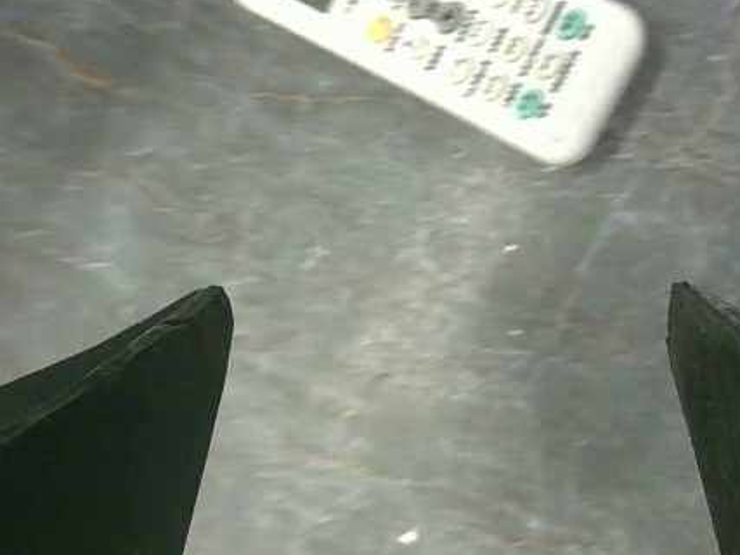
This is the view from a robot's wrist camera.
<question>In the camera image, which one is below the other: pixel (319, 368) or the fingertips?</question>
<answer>Pixel (319, 368).</answer>
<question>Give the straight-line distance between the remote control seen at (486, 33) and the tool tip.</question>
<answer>98 millimeters.</answer>
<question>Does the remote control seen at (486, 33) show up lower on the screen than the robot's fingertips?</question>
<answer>No.</answer>
